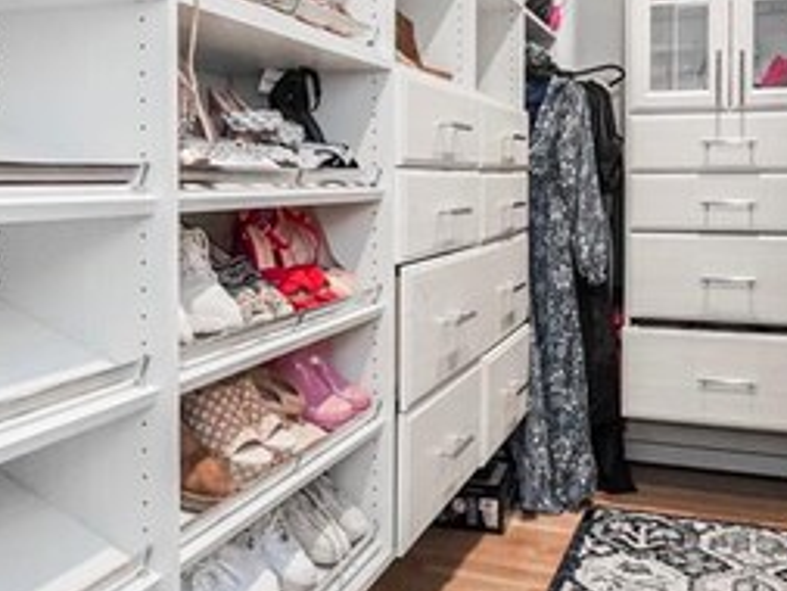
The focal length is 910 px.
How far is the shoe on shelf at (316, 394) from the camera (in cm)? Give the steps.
Endpoints: (288, 354), (344, 425)
Actual span ~ 16.4 cm
Span in pixels = sqrt((344 - 288)**2 + (425 - 354)**2) = 90 px
Distance = focal length * actual span / span in pixels = 910 * 16.4 / 90 = 165.8 cm
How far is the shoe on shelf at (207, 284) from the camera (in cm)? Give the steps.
Endpoints: (181, 229), (231, 331)
Actual span ~ 15.7 cm
Span in pixels = sqrt((231 - 181)**2 + (331 - 229)**2) = 114 px
Distance = focal length * actual span / span in pixels = 910 * 15.7 / 114 = 125.3 cm
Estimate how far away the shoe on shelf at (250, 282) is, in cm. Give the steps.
Endpoints: (212, 244), (276, 320)
Actual span ~ 15.5 cm
Span in pixels = sqrt((276 - 212)**2 + (320 - 244)**2) = 99 px
Distance = focal length * actual span / span in pixels = 910 * 15.5 / 99 = 142.5 cm
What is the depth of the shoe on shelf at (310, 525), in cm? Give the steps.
Endpoints: (287, 501), (341, 559)
Actual span ~ 13.7 cm
Span in pixels = sqrt((341 - 287)**2 + (559 - 501)**2) = 79 px
Distance = focal length * actual span / span in pixels = 910 * 13.7 / 79 = 157.8 cm
